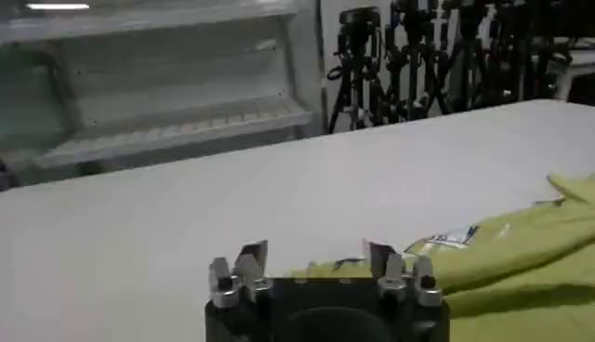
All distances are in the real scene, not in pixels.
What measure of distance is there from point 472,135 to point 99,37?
1344mm

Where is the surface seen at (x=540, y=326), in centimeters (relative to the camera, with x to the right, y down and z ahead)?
(17.2, 10.8, 21.7)

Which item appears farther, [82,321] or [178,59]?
[178,59]

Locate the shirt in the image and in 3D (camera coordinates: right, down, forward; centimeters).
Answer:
(521, 256), at (19.7, 7.2, 26.9)

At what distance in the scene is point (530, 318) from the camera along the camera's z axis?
8.79 inches

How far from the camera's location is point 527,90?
1.36m

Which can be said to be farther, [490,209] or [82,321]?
[490,209]

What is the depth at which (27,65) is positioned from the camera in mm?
1075

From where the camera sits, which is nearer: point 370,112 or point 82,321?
point 82,321

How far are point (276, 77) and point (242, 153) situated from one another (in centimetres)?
88.8

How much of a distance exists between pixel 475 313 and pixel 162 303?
263 mm

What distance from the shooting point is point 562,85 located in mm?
1354

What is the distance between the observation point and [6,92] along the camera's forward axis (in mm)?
1020

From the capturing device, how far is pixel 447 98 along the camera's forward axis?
4.941ft

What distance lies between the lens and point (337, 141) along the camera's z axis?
62.1cm

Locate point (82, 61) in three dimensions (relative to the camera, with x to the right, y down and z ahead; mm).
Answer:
(-852, -446, 1198)

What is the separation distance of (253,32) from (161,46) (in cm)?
38.3

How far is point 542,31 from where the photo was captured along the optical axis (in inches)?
52.05
